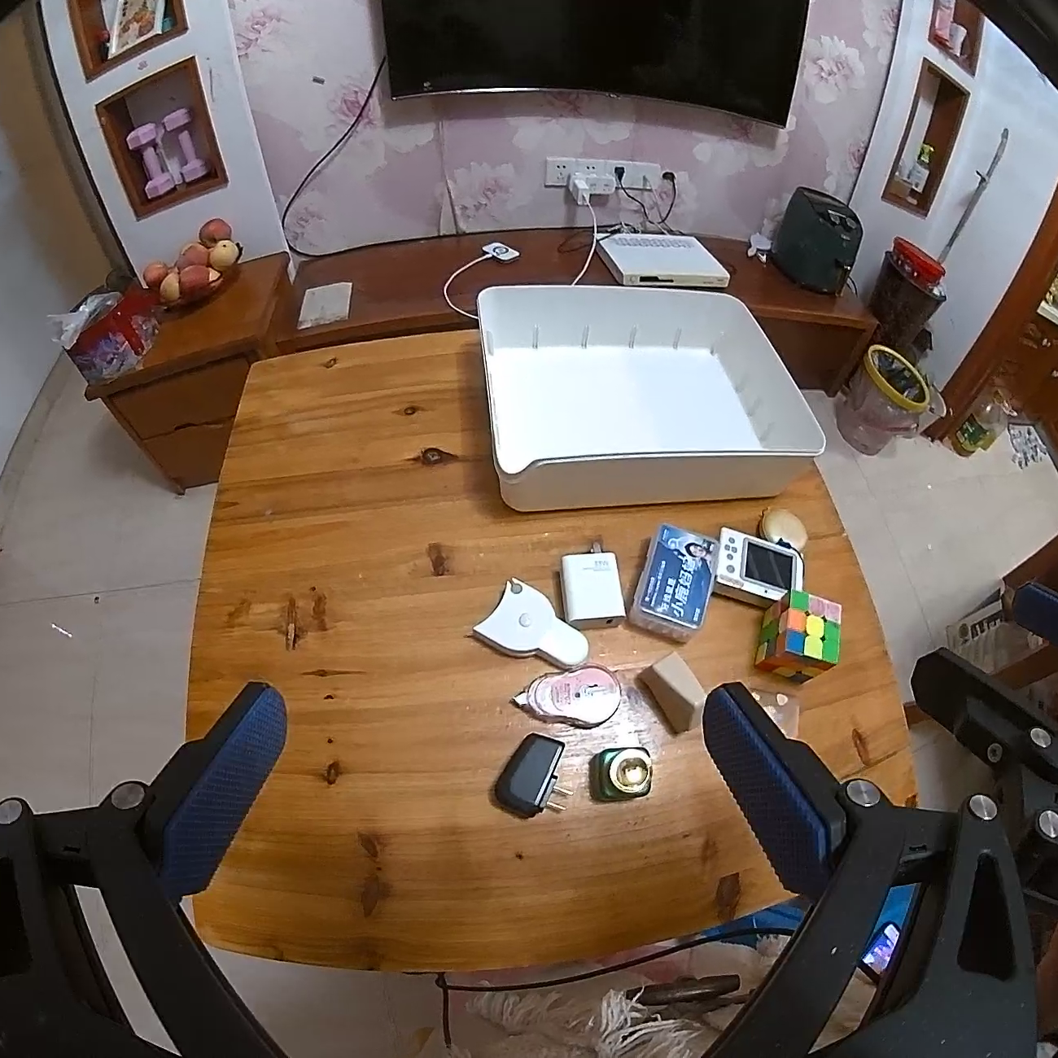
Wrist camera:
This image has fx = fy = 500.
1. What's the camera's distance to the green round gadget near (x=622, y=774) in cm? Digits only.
30
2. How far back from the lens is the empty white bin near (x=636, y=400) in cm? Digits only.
51
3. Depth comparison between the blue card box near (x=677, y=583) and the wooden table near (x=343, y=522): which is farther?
wooden table
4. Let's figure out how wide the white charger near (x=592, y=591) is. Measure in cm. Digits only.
5
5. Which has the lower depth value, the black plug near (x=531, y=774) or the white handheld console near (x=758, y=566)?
black plug
